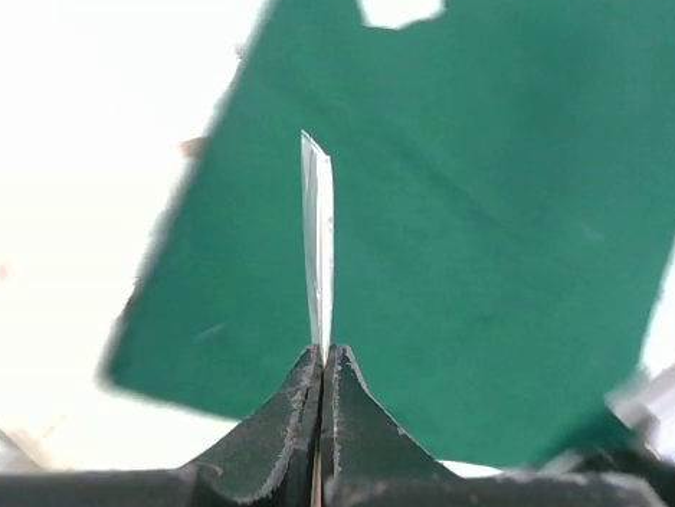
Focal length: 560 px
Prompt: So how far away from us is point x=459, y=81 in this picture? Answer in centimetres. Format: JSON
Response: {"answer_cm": 36}

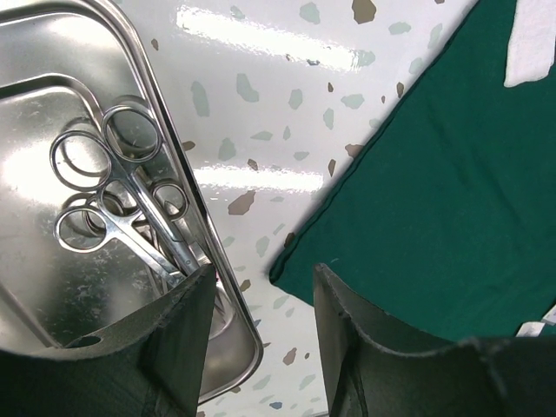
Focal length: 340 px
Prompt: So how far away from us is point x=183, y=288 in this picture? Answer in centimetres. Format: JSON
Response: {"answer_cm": 11}

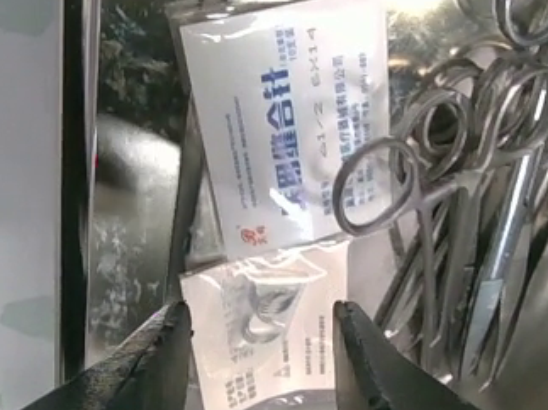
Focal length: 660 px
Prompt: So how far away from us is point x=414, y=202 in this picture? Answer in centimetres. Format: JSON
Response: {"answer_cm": 18}

